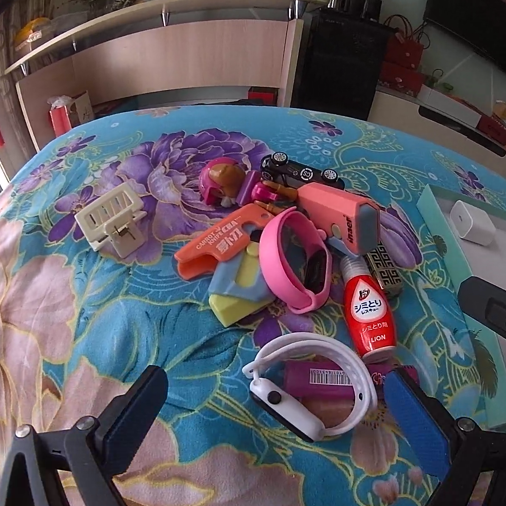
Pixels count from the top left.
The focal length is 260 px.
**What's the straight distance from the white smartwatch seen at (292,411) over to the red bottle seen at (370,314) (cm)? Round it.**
7cm.

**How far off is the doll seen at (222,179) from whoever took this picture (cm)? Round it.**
17cm.

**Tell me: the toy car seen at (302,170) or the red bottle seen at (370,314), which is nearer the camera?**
The red bottle.

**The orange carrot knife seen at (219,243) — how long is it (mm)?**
73mm.

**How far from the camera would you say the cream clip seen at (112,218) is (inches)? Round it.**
6in.

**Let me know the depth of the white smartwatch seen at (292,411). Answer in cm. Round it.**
10cm.

